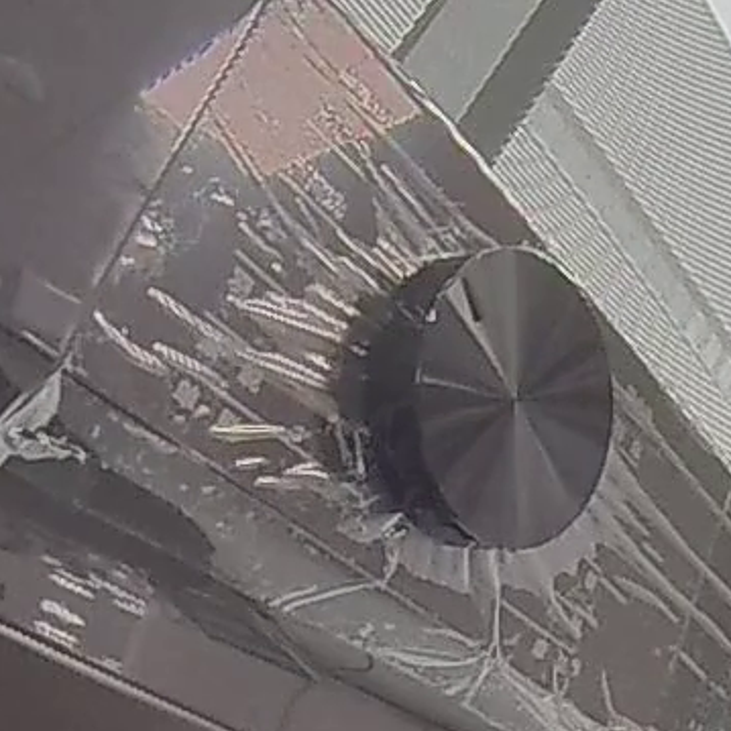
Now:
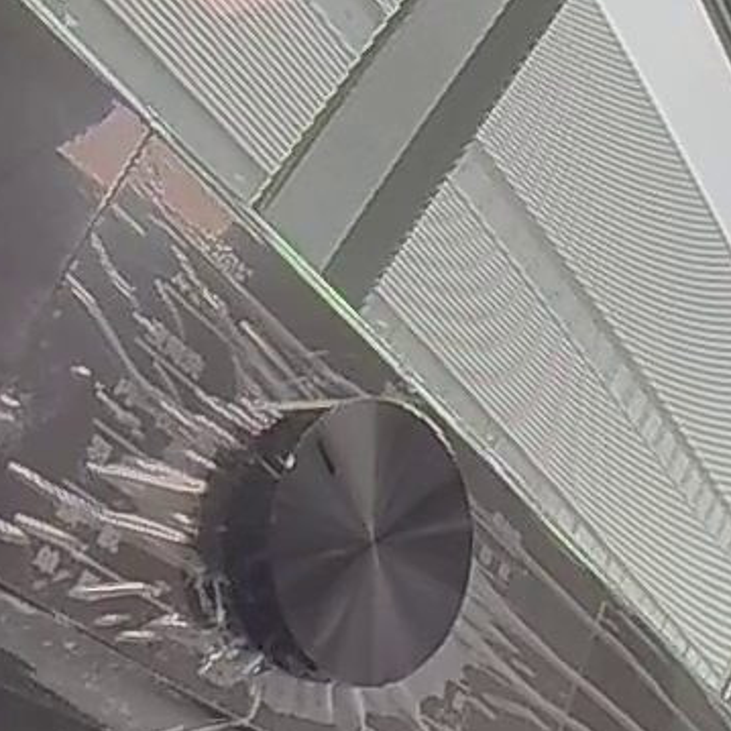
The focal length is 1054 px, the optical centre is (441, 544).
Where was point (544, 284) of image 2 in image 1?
[628, 216]
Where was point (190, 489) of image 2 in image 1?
[331, 332]
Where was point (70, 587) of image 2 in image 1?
[208, 425]
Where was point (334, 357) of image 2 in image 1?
[475, 210]
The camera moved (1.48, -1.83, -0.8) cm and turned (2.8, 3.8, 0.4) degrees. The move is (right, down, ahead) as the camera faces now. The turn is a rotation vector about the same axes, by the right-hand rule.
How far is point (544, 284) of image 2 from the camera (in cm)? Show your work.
Match in image 1: (628, 216)
Lens distortion: too large to triangulate
Estimated depth ~ 136.2 cm
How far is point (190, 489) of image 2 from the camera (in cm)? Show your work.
Match in image 1: (331, 332)
Lens distortion: small
With the camera's turn undone = (331, 332) rotated by (-2.8, -3.8, -0.4) degrees = (260, 384)
Parallax in y = 384 - 489 = -105 px
Pixels from centre = 384 - 544 = -160 px
Depth = (focal length * move down - pixels from centre * move ahead) / parallax = (1054 * (-1.83) - (-160) * (-0.8)) / (-105) = (-1928.82 - 128) / (-105) = -2056.82 / (-105) = 19.6 cm
